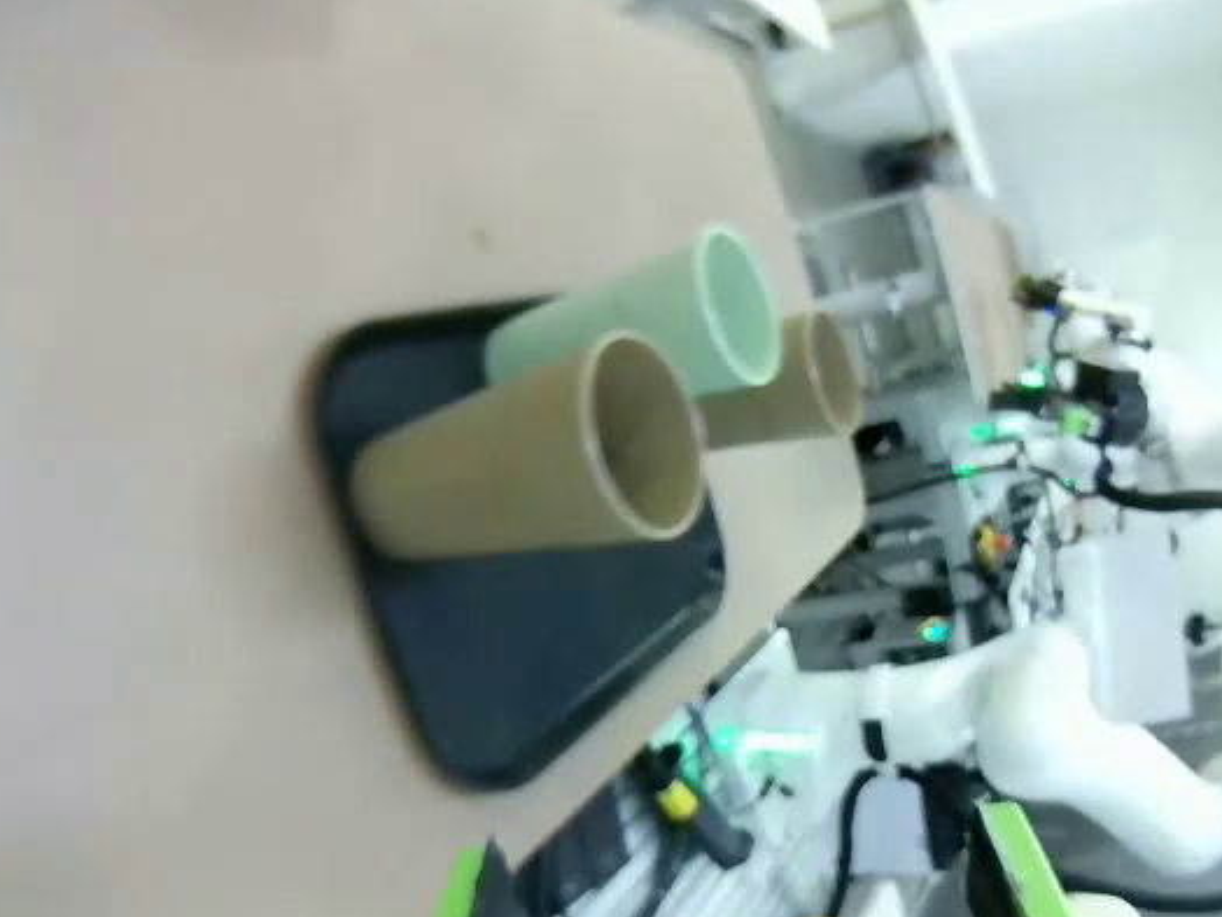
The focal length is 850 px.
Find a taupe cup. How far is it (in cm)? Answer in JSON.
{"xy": [570, 456], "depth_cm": 31.3}
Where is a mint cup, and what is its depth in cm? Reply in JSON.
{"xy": [700, 299], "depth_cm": 40.5}
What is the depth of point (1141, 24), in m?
3.06
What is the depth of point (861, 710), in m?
0.90
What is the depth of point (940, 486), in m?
2.19
